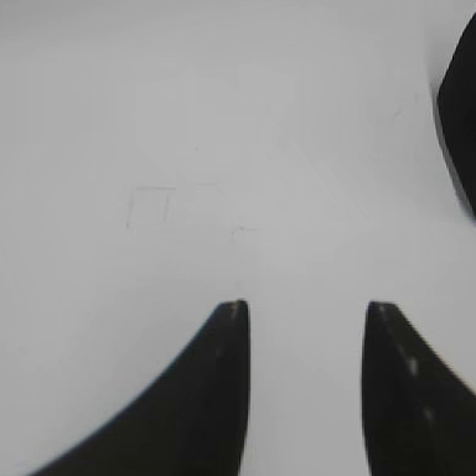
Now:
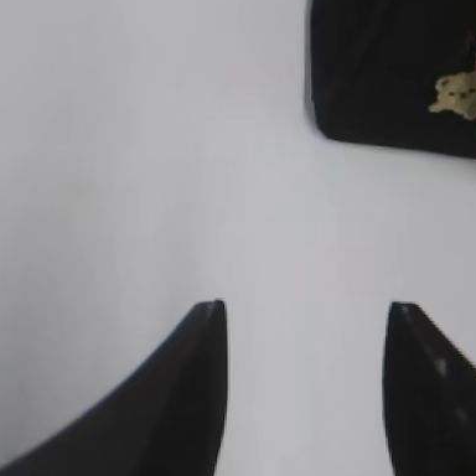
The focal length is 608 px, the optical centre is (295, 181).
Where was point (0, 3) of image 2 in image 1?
[190, 104]
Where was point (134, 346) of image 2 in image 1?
[284, 341]
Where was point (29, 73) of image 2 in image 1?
[208, 147]
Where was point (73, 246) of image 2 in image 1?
[237, 264]
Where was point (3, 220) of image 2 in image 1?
[185, 243]
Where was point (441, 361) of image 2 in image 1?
on the gripper
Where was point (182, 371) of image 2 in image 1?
on the gripper
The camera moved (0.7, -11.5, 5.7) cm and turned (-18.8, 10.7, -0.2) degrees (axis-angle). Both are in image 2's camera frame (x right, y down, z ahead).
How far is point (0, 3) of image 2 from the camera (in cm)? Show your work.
In image 1: (190, 104)
Lens distortion: small
With the camera's turn undone = (190, 104) rotated by (18.8, -10.7, 0.2) degrees = (49, -128)
Parallax in y = -128 - 3 = -131 px
Pixels from centre = -128 - 181 = -309 px
Depth = (focal length · move down - pixels from centre · move ahead) / parallax = (608 · (-11.5) - (-309) · 5.7) / (-131) = (-6992 - (-1761.3)) / (-131) = -5230.7 / (-131) = 39.9 cm
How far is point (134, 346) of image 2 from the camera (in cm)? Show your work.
In image 1: (284, 341)
Lens distortion: small
With the camera's turn undone = (284, 341) rotated by (18.8, -10.7, 0.2) degrees = (170, 138)
Parallax in y = 138 - 346 = -208 px
Pixels from centre = 138 - 181 = -43 px
Depth = (focal length · move down - pixels from centre · move ahead) / parallax = (608 · (-11.5) - (-43) · 5.7) / (-208) = (-6992 - (-245.1)) / (-208) = -6746.9 / (-208) = 32.4 cm
